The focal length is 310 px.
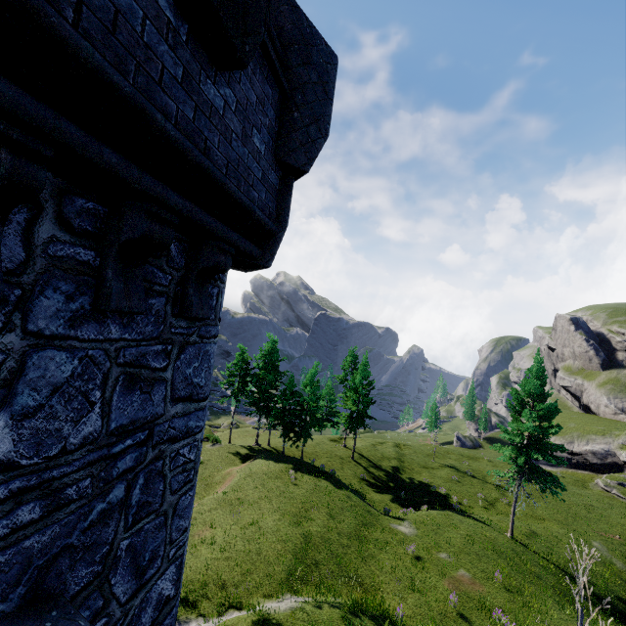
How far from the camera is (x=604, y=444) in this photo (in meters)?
44.7

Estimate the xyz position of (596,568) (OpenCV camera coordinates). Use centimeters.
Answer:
(2221, 2006, 2455)

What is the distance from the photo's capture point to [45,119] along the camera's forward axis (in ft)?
4.98

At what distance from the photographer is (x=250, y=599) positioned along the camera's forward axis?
49.5 ft

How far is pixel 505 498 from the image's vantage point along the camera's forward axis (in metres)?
33.6

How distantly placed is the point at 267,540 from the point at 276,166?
21.9 meters

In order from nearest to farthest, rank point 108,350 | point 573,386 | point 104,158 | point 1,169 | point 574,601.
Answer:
1. point 1,169
2. point 104,158
3. point 108,350
4. point 574,601
5. point 573,386

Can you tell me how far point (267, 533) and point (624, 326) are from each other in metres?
79.4

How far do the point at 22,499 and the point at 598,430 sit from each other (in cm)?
6569

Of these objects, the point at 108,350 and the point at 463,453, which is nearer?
the point at 108,350

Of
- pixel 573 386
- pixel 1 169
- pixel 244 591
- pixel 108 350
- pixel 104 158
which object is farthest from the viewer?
pixel 573 386

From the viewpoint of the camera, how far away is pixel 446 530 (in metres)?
24.1

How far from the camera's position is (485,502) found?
3312cm

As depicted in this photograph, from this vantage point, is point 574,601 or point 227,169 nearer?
point 227,169

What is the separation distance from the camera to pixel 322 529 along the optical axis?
69.3ft

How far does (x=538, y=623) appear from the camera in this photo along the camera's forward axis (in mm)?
16719

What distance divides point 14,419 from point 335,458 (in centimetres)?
4088

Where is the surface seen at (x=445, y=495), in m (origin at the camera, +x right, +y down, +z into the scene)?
(14.17, 19.51, 33.47)

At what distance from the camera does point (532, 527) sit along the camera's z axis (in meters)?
28.8

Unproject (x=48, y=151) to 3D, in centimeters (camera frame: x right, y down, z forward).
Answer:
(-134, -82, 159)

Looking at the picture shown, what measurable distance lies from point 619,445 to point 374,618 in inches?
1974

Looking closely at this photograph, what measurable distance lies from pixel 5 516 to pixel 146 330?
1512mm

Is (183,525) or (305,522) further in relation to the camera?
(305,522)
